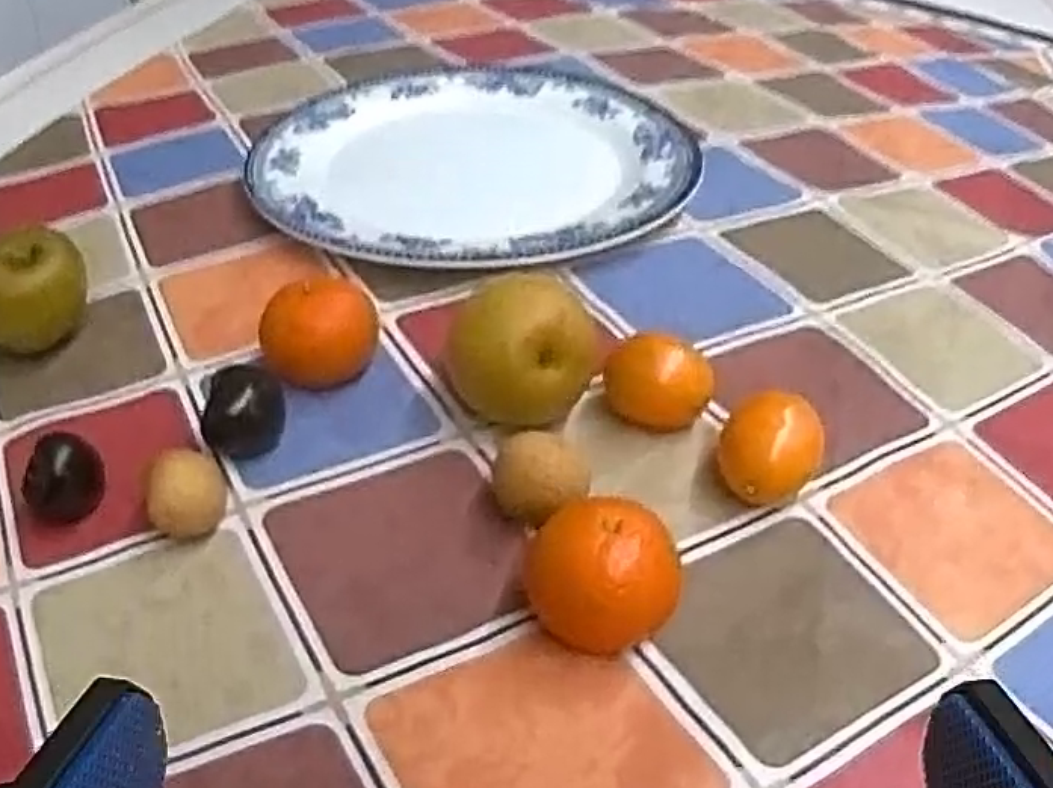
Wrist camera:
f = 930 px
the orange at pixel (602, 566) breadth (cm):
3.9
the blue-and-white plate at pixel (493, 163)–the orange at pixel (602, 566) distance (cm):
27.3
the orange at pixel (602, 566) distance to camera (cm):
22.2
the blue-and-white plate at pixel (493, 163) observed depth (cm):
44.1
